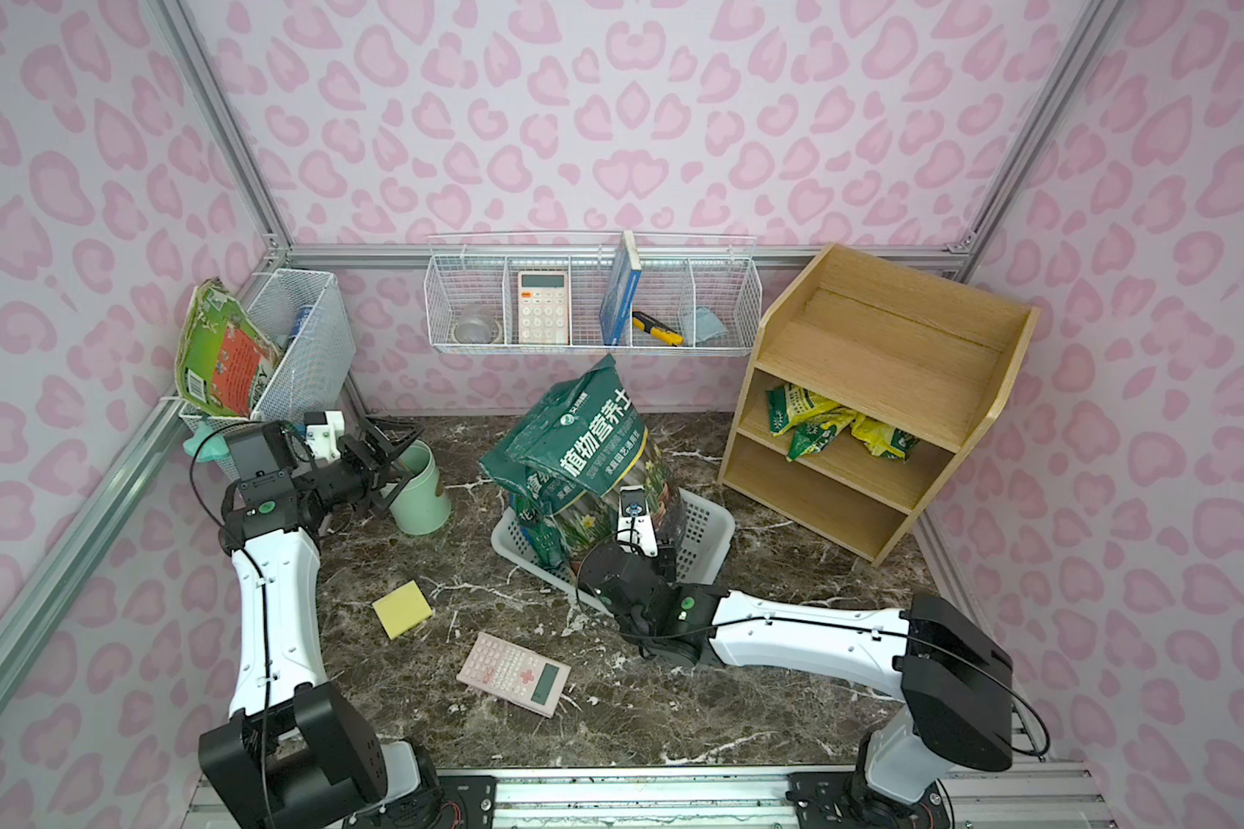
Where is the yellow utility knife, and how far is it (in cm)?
(664, 331), 98.4 cm
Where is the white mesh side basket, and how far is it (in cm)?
(315, 327), 89.0 cm
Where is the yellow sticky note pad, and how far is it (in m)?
(398, 612), 0.936 m
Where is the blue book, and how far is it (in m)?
(620, 283), 0.893 m
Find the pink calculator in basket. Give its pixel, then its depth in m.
(543, 315), 0.965 m
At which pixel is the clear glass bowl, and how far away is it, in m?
(467, 331), 0.984 m
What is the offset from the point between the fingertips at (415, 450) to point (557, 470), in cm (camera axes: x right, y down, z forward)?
19.9, 2.7, -1.1
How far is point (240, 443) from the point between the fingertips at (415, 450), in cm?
22.5
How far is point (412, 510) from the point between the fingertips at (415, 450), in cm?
27.3
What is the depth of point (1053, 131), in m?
0.798
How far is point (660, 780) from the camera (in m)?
0.780
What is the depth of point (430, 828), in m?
0.720
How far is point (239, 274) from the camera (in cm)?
87.2
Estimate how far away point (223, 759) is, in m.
0.383
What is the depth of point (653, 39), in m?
0.757
